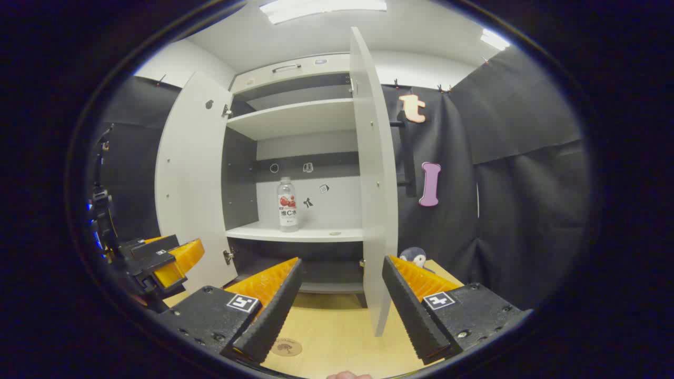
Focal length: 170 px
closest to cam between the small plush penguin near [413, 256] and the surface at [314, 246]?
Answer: small plush penguin near [413, 256]
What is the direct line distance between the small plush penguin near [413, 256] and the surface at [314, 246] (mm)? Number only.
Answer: 464
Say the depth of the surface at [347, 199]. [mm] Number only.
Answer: 772
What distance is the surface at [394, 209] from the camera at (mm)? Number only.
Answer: 193
